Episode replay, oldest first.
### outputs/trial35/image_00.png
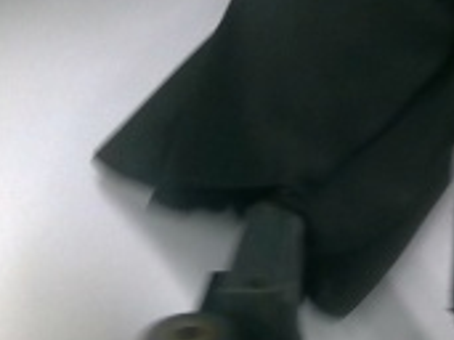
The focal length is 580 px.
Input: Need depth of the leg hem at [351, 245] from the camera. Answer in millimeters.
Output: 125 mm
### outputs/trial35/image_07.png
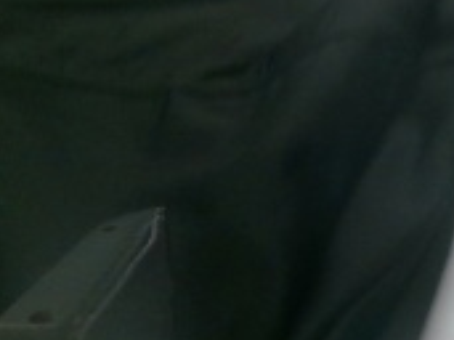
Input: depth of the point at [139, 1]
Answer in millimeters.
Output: 226 mm
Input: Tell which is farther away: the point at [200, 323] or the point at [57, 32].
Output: The point at [57, 32]
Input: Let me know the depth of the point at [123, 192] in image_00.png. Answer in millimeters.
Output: 169 mm
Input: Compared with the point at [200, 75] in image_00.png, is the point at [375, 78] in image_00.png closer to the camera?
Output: Yes
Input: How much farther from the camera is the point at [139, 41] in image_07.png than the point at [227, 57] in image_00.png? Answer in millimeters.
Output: 47 mm
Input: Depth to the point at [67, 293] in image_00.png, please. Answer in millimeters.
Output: 154 mm
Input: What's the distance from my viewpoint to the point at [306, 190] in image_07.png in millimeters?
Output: 156 mm
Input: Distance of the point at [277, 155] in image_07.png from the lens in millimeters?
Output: 162 mm
